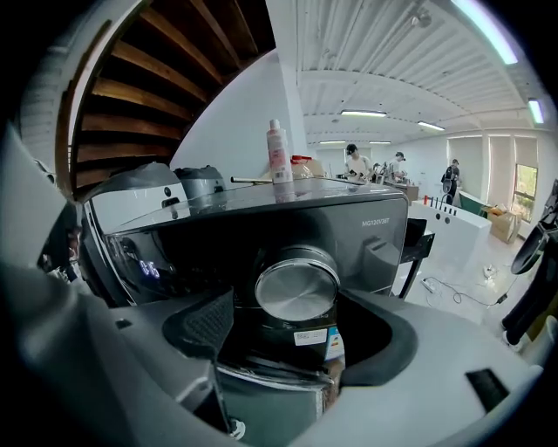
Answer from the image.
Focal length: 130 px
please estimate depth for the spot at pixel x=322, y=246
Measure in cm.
9.5 cm.
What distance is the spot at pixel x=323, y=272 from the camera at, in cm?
Roughly 8.2 cm.
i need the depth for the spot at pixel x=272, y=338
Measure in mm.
132 mm.
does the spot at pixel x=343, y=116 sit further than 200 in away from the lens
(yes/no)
no
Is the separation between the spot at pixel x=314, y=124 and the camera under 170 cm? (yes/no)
no
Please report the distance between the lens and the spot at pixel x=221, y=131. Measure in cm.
The camera is 127.5 cm from the spot at pixel x=221, y=131.
